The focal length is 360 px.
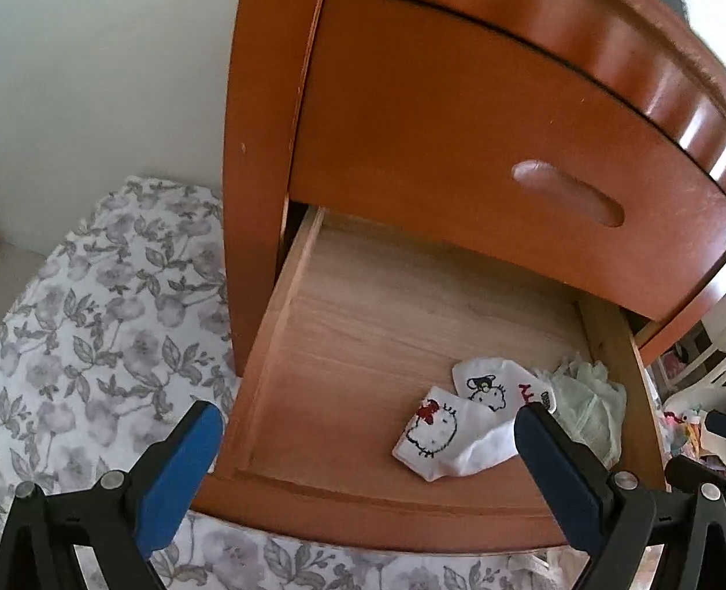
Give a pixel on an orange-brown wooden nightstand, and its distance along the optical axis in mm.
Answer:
(460,127), 183 mm

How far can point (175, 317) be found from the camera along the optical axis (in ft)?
1.469

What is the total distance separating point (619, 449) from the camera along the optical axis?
240 millimetres

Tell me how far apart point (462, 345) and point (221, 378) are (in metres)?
0.289

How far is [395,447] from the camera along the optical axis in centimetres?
23.1

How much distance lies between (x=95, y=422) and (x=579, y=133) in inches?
21.19

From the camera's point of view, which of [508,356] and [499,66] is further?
[508,356]

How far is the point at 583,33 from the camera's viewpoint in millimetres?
122

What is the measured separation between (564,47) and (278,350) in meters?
0.280

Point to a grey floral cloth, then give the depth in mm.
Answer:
[96, 329], 397 mm

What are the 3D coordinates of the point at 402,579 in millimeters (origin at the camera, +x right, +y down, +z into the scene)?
(43, 311, 297)

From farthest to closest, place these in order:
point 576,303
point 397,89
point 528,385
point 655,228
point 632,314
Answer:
point 576,303, point 632,314, point 528,385, point 655,228, point 397,89

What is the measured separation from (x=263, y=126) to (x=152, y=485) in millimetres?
196

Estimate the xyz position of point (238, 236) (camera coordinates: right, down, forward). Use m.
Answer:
(-0.095, -0.045, 0.258)

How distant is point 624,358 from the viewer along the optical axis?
0.298m

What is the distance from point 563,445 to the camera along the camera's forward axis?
0.250 feet

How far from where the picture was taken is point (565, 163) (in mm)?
185

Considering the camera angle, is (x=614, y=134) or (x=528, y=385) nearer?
(x=614, y=134)

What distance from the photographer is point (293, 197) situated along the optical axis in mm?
236
